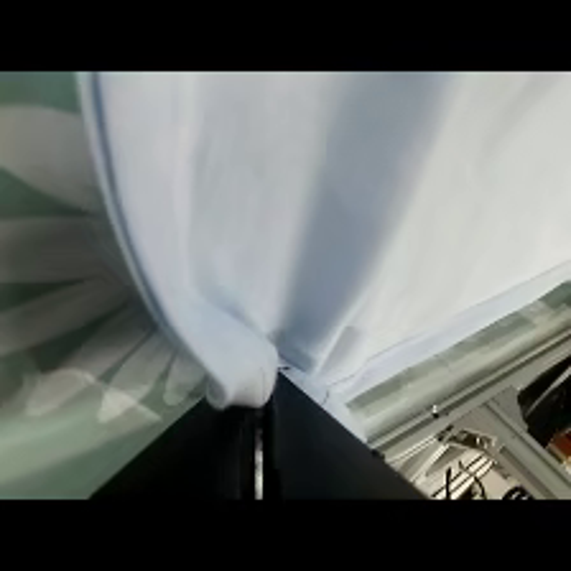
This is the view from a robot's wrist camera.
What's the distance from my viewpoint to point x=34, y=230? 4.0 inches.
